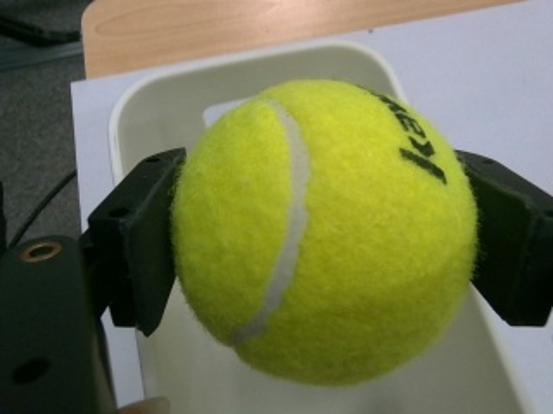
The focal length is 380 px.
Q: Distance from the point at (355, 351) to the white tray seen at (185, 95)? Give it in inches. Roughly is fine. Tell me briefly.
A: My estimate is 4in.
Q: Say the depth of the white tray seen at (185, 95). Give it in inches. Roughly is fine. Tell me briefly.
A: Somewhere near 6in.
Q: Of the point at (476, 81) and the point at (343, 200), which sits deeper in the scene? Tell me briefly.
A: The point at (476, 81) is deeper.
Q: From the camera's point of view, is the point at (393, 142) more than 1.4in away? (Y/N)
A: Y
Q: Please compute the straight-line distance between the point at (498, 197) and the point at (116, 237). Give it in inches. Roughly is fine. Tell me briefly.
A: Somewhere around 3in.
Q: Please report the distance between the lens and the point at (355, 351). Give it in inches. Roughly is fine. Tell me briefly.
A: I'd estimate 3in.
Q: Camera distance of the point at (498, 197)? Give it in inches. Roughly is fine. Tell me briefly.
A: The camera is 3in from the point at (498, 197).
